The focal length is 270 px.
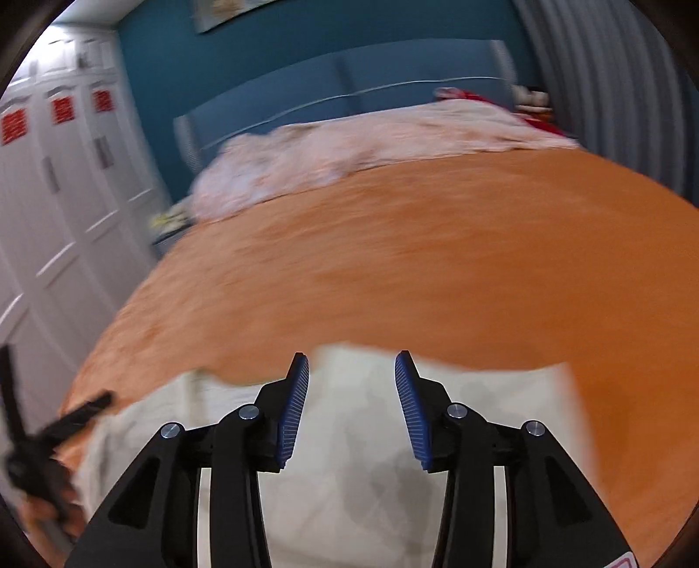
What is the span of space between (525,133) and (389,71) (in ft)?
2.52

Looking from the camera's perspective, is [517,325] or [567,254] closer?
[517,325]

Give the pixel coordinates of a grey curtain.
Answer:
(612, 88)

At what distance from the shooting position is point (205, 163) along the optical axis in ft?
4.11

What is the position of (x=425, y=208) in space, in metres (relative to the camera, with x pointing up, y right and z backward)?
(0.166, 0.146, -0.502)

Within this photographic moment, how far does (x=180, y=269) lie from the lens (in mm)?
647

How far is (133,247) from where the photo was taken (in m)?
1.22

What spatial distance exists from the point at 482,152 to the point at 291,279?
867 mm

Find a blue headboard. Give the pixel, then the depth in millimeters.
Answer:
[350,83], 1101 millimeters

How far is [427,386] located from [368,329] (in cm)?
19.6

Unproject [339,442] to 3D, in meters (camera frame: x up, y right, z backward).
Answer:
(-0.105, -0.008, -0.169)

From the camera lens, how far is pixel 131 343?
0.41 meters

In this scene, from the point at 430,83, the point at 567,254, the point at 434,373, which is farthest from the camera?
the point at 430,83

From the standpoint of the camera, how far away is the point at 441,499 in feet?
0.39

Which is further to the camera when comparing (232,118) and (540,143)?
(232,118)

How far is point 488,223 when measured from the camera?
39.6cm

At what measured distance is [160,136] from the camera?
1.27m

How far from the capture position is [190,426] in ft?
0.68

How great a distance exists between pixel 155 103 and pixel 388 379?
210.9 centimetres
